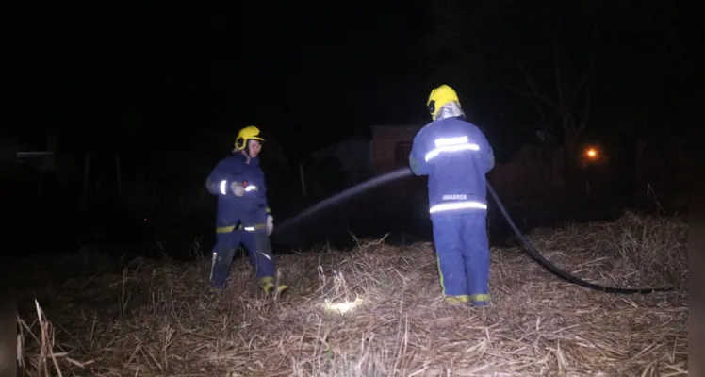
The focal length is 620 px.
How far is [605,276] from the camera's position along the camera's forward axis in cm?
603

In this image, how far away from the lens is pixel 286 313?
5133mm

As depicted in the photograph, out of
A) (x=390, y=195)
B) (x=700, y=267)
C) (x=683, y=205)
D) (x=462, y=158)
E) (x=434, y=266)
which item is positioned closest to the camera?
(x=700, y=267)

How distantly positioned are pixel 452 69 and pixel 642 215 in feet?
48.8

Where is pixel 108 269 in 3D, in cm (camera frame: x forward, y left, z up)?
(820, 324, -107)

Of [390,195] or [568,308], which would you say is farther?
[390,195]

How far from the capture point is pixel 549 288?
576cm

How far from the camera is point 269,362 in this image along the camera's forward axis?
4.16 m

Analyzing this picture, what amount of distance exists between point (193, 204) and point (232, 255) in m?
10.9

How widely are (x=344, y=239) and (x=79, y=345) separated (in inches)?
313

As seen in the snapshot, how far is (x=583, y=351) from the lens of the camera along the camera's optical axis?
4066mm

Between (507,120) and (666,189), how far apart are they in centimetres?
893

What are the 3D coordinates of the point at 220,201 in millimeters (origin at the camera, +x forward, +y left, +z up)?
(6711, 1442, -139)

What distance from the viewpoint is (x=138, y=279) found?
6918 mm

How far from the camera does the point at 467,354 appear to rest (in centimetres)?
400

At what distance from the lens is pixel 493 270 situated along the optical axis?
6387 millimetres

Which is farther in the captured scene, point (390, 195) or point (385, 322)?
point (390, 195)

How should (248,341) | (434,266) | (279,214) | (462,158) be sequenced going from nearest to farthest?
(248,341) < (462,158) < (434,266) < (279,214)

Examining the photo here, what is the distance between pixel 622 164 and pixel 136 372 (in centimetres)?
3196

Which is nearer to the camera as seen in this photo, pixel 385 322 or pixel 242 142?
pixel 385 322

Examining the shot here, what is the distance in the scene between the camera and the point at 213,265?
6504mm

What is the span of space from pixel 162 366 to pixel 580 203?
60.2 feet

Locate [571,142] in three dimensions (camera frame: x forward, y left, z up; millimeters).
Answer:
(23766, -8452, 1763)
